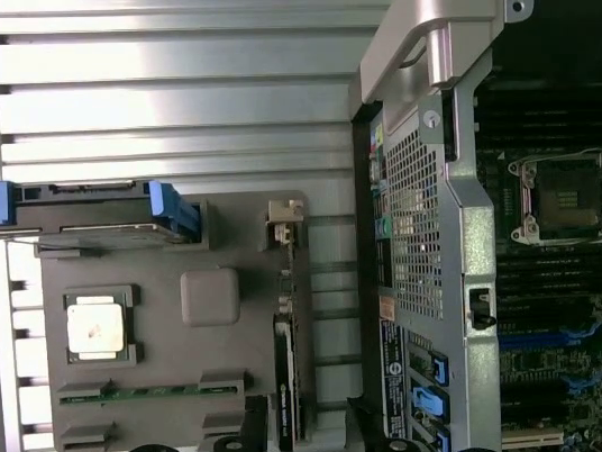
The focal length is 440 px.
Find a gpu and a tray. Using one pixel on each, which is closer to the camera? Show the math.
Gpu: pixel (285, 372), depth: about 29.5 cm
Tray: pixel (211, 298), depth: about 22.5 cm
Compare the depths: 22.5 < 29.5
Answer: tray
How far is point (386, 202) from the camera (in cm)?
32.7
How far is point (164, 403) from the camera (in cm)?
36.0
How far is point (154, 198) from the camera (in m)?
0.205
